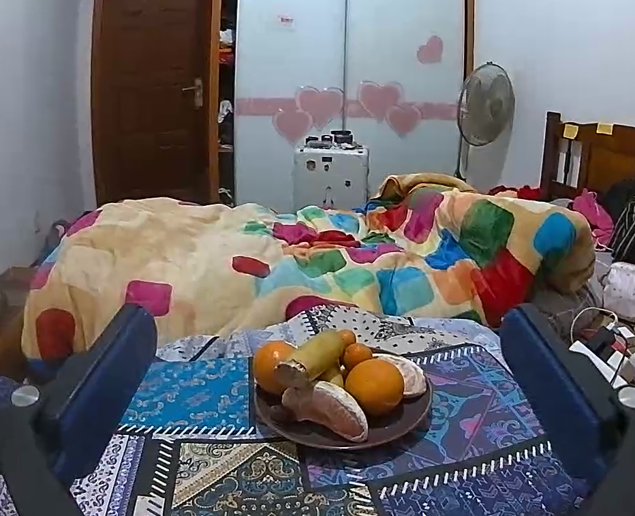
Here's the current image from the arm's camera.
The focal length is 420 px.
**Question:** Looking from the camera, how much further away is the spot at pixel 44,131 than the dark brown plate at 396,427?
(A) 28.4 inches
(B) 59.9 inches
**Answer:** (B) 59.9 inches

**Question:** What distance separates the yellow-green banana at 322,351 from the camera?
(A) 17.2 inches
(B) 10.7 inches
**Answer:** (A) 17.2 inches

**Question:** At what distance from the camera does the spot at pixel 627,296 appear?
(A) 20.4 inches
(B) 34.7 inches
**Answer:** (B) 34.7 inches

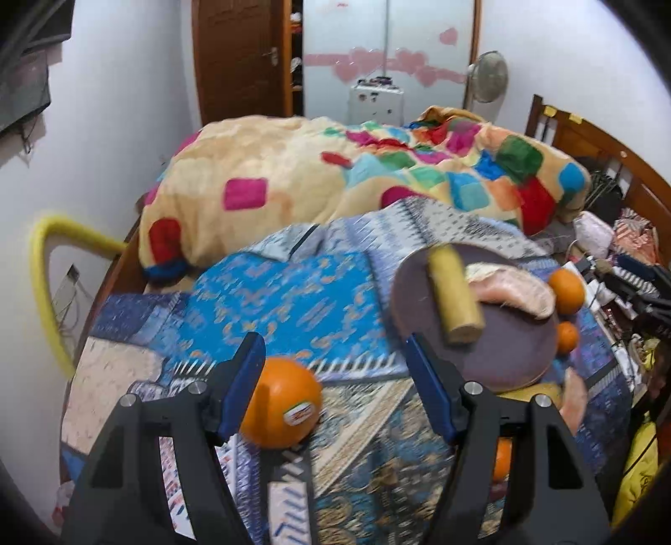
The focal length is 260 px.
**Question:** Looking from the camera, how much further away is the spot at pixel 394,267 than the stickered orange at 279,402?
(A) 4.0 inches
(B) 6.4 inches
(C) 2.5 inches
(D) 1.6 inches
**Answer:** (B) 6.4 inches

**Question:** What distance separates the spot at pixel 320,399 from the camera?
(A) 1.5 inches
(B) 6.0 inches
(C) 2.9 inches
(D) 12.1 inches
**Answer:** (B) 6.0 inches

**Question:** At what distance from the camera does the spot at pixel 518,258 appear?
(A) 6.8 inches
(B) 3.9 inches
(C) 11.9 inches
**Answer:** (C) 11.9 inches

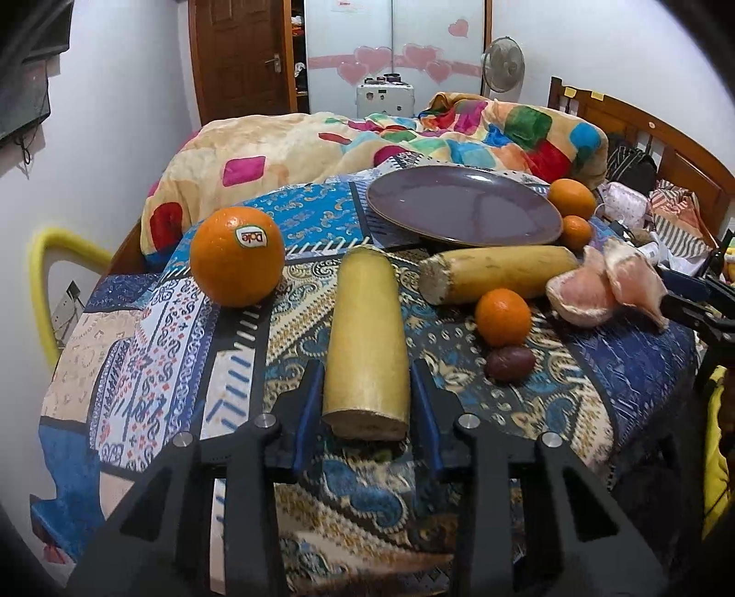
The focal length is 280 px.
**Question:** Looking from the camera, how much further away is the empty purple plate at 464,204 than the dark passion fruit at 510,363?
(A) 5.6 inches
(B) 10.2 inches
**Answer:** (A) 5.6 inches

**Question:** What distance separates the patterned cloth at 595,381 from the camera?
(A) 4.6 inches
(B) 6.6 inches
(C) 9.5 inches
(D) 13.6 inches
**Answer:** (A) 4.6 inches

**Question:** At what distance from the camera does the mandarin at 503,316 appear?
(A) 28.6 inches
(B) 9.1 inches
(C) 16.1 inches
(D) 5.1 inches
**Answer:** (D) 5.1 inches

